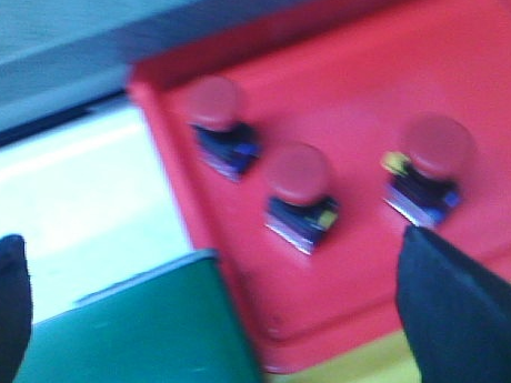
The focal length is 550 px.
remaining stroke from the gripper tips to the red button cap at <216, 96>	23.0cm
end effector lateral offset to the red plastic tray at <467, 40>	19.8cm right
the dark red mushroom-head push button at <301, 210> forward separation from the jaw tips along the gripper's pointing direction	19.0cm
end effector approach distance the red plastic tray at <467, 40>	33.6cm
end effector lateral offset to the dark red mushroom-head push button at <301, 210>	5.0cm right
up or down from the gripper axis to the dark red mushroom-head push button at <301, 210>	down
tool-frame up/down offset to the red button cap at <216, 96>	3.4cm down
